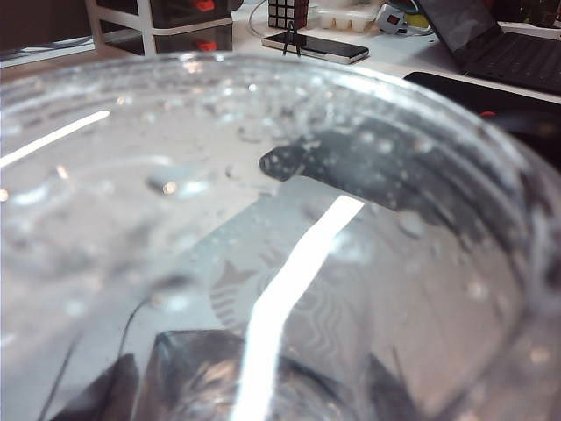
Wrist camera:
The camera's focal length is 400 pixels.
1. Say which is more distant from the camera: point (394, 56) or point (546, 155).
point (394, 56)
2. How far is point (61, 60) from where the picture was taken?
around 54.3 cm
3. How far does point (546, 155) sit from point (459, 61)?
around 27.4 cm
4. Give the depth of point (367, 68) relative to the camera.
around 56.8 cm
